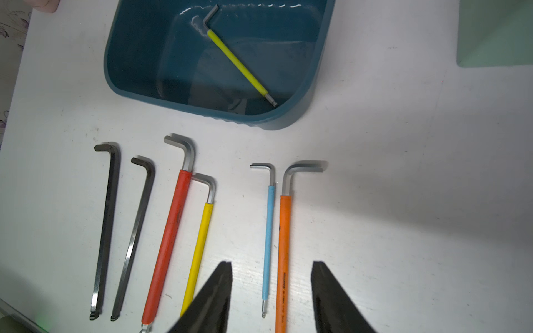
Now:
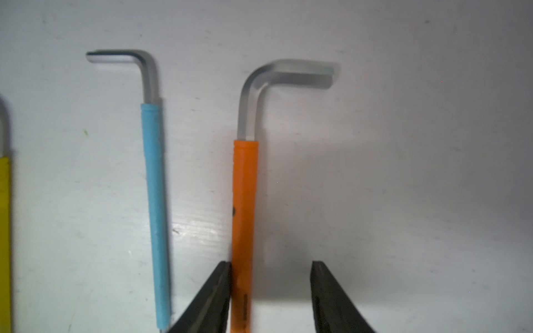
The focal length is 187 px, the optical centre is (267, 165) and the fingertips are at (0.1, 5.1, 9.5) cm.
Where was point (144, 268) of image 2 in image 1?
[257, 264]
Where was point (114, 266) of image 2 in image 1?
[244, 261]
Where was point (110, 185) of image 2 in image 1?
[249, 220]
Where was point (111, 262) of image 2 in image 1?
[243, 258]
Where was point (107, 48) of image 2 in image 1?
[257, 162]
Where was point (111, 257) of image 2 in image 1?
[244, 255]
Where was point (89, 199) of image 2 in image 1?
[239, 225]
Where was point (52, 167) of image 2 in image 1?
[227, 209]
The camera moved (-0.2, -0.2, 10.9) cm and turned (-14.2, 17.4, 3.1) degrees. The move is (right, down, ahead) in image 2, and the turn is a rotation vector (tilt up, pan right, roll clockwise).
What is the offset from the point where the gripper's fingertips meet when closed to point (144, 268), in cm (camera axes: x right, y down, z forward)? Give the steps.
Match in image 1: (257, 264)
Lens distortion: small
With the camera's turn undone = (257, 264) rotated by (14.2, -17.4, -3.1) degrees = (205, 216)
Disparity in x = 205 - 144 = 61 px
Pixels from centre = 205 - 267 = -62 px
Depth = (focal length * move right - pixels from centre * move ahead) / disparity = (187 * (-0.2) - (-62) * 10.9) / 61 = (-37.4 - (-675.8)) / 61 = 638.4 / 61 = 10.5 cm
Right of the camera ≈ -6.9 cm
Down from the camera ≈ 5.4 cm
Offset = (right, down, depth) - fingertips = (-6.9, 5.4, 10.5) - (0.1, 5.1, 9.5) = (-7.0, 0.3, 1.0) cm
Between the fingers? no
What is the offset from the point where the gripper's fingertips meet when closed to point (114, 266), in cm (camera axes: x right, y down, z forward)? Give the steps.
Match in image 1: (244, 261)
Lens distortion: small
With the camera's turn undone = (244, 261) rotated by (14.2, -17.4, -3.1) degrees = (191, 216)
Disparity in x = 191 - 114 = 77 px
Pixels from centre = 191 - 267 = -76 px
Depth = (focal length * move right - pixels from centre * move ahead) / disparity = (187 * (-0.2) - (-76) * 10.9) / 77 = (-37.4 - (-828.4)) / 77 = 791 / 77 = 10.3 cm
Right of the camera ≈ -8.4 cm
Down from the camera ≈ 5.2 cm
Offset = (right, down, depth) - fingertips = (-8.4, 5.2, 10.3) - (0.1, 5.1, 9.5) = (-8.5, 0.1, 0.8) cm
Between the fingers? no
